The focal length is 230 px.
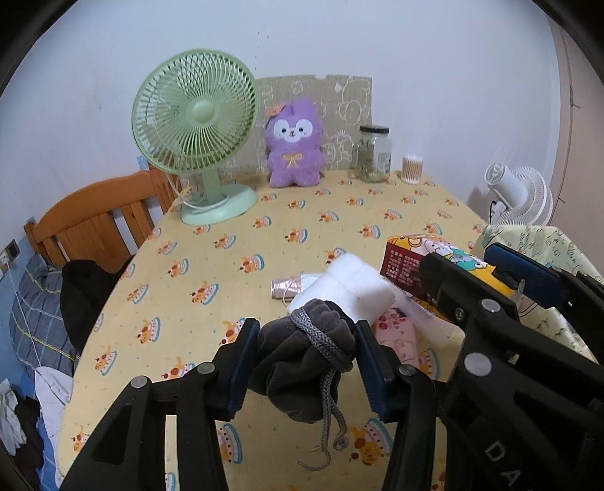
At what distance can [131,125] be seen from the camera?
0.25 metres

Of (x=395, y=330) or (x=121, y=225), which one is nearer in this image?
(x=395, y=330)

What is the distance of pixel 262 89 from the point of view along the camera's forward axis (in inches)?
19.81

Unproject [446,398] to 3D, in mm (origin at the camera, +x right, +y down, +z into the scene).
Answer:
(34, 35, 38)

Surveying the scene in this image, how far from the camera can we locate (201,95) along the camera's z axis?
0.28m

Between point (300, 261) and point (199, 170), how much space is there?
9.19 inches

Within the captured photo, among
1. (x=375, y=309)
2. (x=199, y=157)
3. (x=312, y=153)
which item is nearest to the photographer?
(x=375, y=309)

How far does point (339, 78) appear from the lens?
50.1 centimetres

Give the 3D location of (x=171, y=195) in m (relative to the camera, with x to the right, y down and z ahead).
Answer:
(-0.373, -0.149, 0.585)

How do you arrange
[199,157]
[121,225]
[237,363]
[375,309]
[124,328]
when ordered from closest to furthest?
[237,363]
[375,309]
[124,328]
[199,157]
[121,225]

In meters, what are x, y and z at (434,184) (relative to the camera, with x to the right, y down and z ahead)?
(0.358, -0.171, 0.549)

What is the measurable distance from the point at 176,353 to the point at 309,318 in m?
0.18

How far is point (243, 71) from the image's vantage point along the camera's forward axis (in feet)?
0.99

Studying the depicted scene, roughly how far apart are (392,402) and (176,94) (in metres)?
0.41

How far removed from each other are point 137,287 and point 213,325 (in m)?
0.17

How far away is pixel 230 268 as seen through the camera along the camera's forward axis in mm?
312

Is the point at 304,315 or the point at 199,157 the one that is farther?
the point at 199,157

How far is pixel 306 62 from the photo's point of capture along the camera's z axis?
0.47m

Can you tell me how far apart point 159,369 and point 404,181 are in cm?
63.7

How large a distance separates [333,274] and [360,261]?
0.03 metres

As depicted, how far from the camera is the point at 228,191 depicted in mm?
507

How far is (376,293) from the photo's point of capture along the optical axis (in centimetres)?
20.4

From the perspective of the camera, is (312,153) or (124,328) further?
(312,153)
